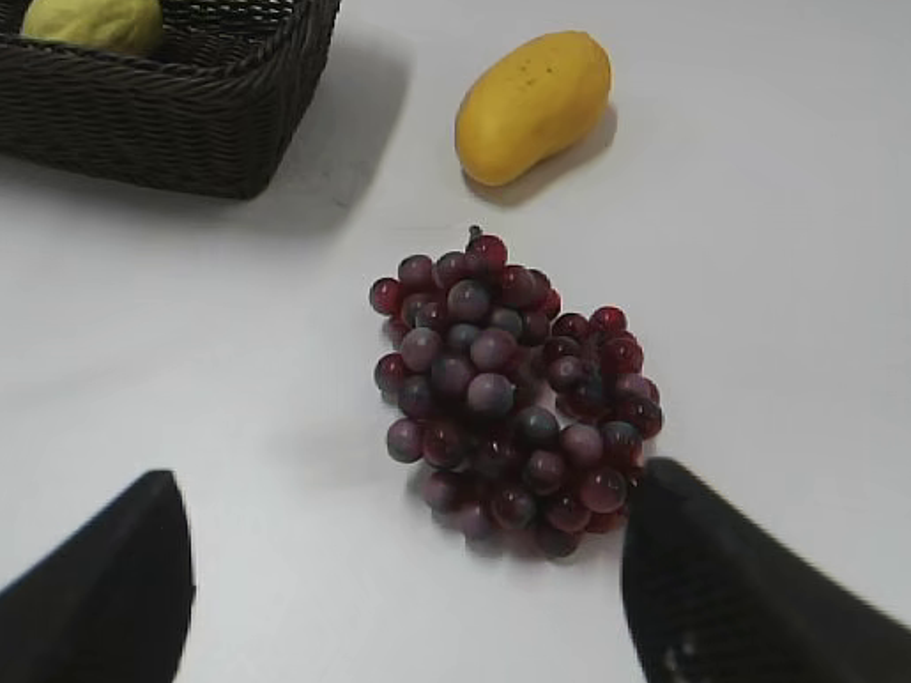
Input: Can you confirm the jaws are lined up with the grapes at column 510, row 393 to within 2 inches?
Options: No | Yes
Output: No
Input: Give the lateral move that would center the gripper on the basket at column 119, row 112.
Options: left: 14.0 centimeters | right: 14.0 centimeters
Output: left: 14.0 centimeters
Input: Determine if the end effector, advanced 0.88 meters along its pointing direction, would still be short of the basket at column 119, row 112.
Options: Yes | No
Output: No
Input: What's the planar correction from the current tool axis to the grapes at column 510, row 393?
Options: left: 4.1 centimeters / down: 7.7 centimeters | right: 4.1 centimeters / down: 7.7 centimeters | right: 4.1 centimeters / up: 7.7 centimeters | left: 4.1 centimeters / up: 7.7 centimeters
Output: right: 4.1 centimeters / down: 7.7 centimeters
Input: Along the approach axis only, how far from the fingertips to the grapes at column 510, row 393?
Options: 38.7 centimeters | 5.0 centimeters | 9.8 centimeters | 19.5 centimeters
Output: 19.5 centimeters
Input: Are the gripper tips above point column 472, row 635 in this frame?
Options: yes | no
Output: yes
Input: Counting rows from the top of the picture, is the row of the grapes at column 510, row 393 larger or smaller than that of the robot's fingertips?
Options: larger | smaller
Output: smaller
